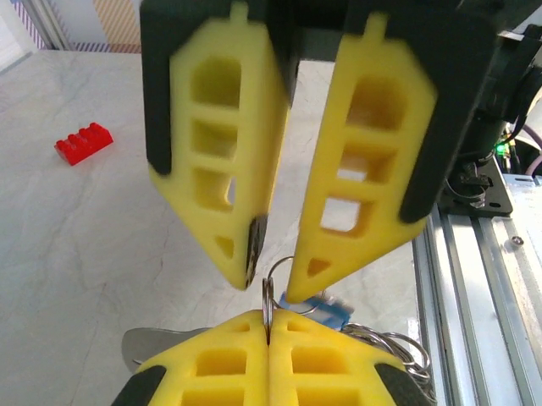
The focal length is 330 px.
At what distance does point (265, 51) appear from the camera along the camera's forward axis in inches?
2.49

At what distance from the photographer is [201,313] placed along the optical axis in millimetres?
285

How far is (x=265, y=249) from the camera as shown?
0.326 m

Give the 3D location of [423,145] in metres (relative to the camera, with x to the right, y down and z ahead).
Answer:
(0.030, -0.011, 0.063)

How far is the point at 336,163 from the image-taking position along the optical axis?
6.7 centimetres

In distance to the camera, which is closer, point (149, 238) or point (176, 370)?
point (176, 370)

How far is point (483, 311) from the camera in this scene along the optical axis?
0.274 m

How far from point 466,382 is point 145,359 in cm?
24.3

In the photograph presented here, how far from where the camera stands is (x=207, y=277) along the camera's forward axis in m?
0.308

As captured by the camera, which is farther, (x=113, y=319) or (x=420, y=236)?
(x=420, y=236)

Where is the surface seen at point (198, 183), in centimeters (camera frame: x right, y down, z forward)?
(-1.6, -0.5, 7.8)

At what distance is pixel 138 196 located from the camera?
384mm

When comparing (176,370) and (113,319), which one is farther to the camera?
(113,319)

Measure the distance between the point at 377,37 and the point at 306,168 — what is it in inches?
13.63

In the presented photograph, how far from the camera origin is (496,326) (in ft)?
0.871

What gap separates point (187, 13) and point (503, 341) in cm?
31.6

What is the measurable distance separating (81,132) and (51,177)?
70 mm

